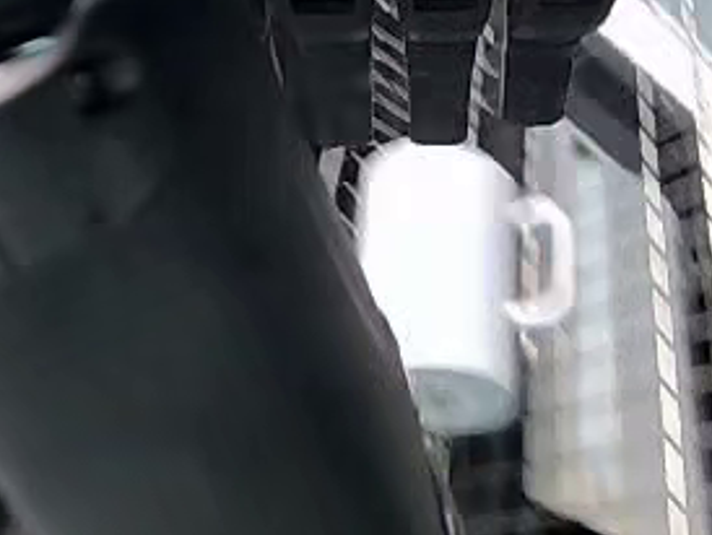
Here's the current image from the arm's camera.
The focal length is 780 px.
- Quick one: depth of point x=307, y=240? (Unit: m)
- About 0.06 m
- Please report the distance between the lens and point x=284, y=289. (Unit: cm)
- About 6 cm
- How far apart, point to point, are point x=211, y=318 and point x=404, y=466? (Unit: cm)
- About 3 cm
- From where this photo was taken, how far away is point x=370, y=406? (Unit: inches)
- About 3 in
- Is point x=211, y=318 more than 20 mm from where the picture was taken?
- Yep
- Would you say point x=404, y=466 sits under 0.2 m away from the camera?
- Yep
